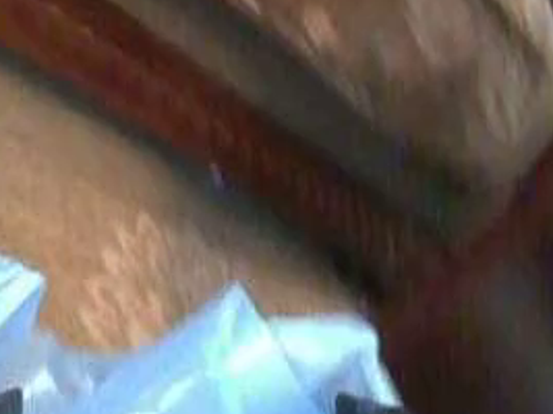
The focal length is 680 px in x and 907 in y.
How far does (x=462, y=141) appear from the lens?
3.033 ft

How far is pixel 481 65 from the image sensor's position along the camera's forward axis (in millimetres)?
866

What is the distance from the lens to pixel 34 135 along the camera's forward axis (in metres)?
0.745

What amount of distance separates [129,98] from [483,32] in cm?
41.7

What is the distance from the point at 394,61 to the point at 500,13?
147 mm

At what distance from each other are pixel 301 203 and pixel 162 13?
35.1cm

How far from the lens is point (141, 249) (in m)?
0.810

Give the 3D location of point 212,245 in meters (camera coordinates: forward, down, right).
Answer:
(0.941, 0.040, -0.092)

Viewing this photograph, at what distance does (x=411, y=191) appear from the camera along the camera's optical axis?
3.606 feet

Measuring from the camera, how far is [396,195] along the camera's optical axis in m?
1.095

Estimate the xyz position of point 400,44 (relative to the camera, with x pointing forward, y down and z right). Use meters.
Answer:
(0.781, -0.135, 0.132)

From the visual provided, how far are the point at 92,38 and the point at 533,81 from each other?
1.865 ft

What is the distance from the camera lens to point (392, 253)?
45.84 inches

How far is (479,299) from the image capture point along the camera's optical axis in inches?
20.87

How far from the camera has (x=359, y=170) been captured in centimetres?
102.0

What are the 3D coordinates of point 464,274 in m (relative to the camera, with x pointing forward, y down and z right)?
(0.540, 0.037, 0.136)
